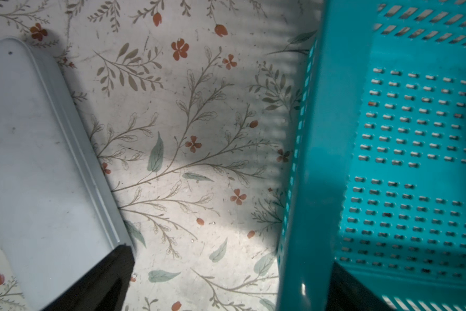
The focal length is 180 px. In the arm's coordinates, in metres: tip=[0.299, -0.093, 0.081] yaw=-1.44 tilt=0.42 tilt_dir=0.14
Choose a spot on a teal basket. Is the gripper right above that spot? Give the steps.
Teal basket: at (375, 207)
Going straight down, the gripper lands at: (213, 205)
Error right in the image ≈ 0.142 m
Error up in the image ≈ 0.003 m
Image right, in the arm's axes = (cos(yaw), sin(yaw)) = (cos(-1.44), sin(-1.44)) = (0.130, -0.991)
Image up, in the arm's axes = (-sin(yaw), cos(yaw)) = (0.991, 0.130)
Move = error right · image right + error up · image up = 0.142 · (0.130, -0.991) + 0.003 · (0.991, 0.130) = (0.021, -0.140) m
Target = tip + move = (0.299, -0.093) + (0.021, -0.140) = (0.320, -0.233) m
Distance to move = √(0.021² + (-0.140)²) = 0.142 m
Lined up (within 0.02 m)? 0.142 ≥ 0.02, so no
